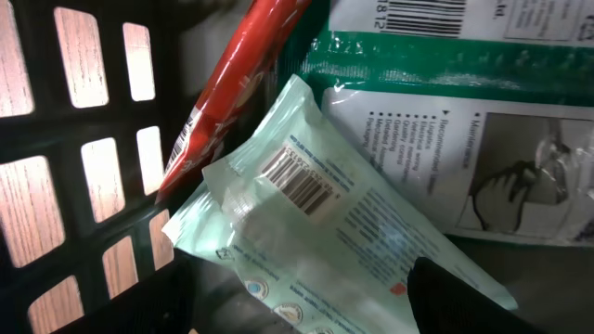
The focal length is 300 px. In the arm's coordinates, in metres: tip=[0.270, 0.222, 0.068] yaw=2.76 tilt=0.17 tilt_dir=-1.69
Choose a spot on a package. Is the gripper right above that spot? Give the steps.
Package: pixel (295, 216)
Spot straight below the gripper: (300, 228)
Offset right in the picture ≈ -0.002 m
Offset up in the picture ≈ 0.006 m
Picture right, in the arm's axes = (cos(yaw), sin(yaw)) = (cos(2.76), sin(2.76)) = (-0.928, 0.372)
Picture up, in the arm's axes = (-sin(yaw), cos(yaw)) = (-0.372, -0.928)
Move = offset right × picture right + offset up × picture up = -0.002 × (-0.928, 0.372) + 0.006 × (-0.372, -0.928) = (0.000, -0.006) m
New position = tip + move = (0.270, 0.222) + (0.000, -0.006) = (0.270, 0.216) m
Distance to move = √(0.000² + (-0.006)²) = 0.006 m
Lined up (within 0.02 m)? 0.006 < 0.02, so yes
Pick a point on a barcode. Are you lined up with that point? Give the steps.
Barcode: pixel (421, 18)
Spot straight below the gripper: (300, 228)
Offset right in the picture ≈ 0.043 m
Offset up in the picture ≈ 0.081 m
Picture right, in the arm's axes = (cos(yaw), sin(yaw)) = (cos(2.76), sin(2.76)) = (-0.928, 0.372)
Picture up, in the arm's axes = (-sin(yaw), cos(yaw)) = (-0.372, -0.928)
Move = offset right × picture right + offset up × picture up = 0.043 × (-0.928, 0.372) + 0.081 × (-0.372, -0.928) = (-0.070, -0.059) m
New position = tip + move = (0.270, 0.222) + (-0.070, -0.059) = (0.200, 0.163) m
Distance to move = √((-0.070)² + (-0.059)²) = 0.092 m
Lined up (within 0.02 m)? 0.092 ≥ 0.02, so no
